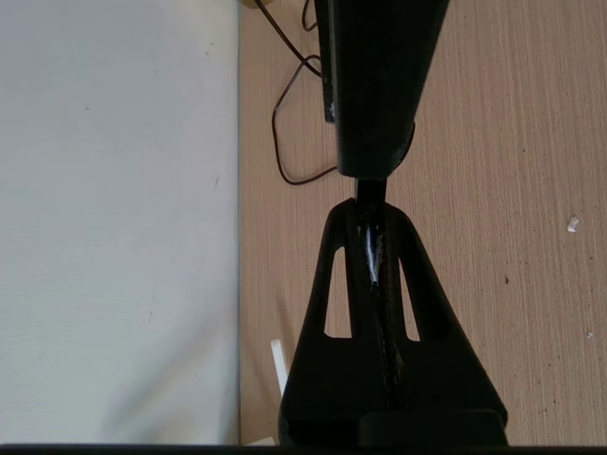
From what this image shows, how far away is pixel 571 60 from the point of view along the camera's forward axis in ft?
0.991

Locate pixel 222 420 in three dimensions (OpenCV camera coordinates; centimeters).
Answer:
(-9.8, 23.2, 50.2)

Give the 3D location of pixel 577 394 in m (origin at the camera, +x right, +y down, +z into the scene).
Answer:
(0.198, 0.121, 0.284)

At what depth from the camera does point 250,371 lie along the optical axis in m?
0.510

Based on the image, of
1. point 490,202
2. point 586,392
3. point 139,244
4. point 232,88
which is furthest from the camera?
point 232,88

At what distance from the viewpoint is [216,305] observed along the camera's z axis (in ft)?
1.677

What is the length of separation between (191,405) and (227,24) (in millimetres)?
486

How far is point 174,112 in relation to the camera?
0.495 meters

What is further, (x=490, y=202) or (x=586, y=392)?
(x=490, y=202)

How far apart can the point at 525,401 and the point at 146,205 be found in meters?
0.403

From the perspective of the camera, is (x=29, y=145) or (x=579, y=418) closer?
(x=579, y=418)

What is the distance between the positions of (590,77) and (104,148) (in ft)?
1.429

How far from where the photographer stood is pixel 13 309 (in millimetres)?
358

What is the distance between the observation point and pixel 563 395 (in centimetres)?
29.0

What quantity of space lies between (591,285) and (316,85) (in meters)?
0.343

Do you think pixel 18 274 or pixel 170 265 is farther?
pixel 170 265

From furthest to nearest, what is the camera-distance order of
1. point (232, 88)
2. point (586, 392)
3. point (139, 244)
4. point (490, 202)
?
point (232, 88) > point (139, 244) > point (490, 202) > point (586, 392)

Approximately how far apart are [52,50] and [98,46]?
46 millimetres

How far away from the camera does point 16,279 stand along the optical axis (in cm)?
36.2

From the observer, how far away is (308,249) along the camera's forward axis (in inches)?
18.23

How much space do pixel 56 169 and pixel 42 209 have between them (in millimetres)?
40

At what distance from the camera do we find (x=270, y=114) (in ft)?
1.724

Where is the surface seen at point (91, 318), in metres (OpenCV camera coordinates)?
(-0.200, 0.086, 0.402)
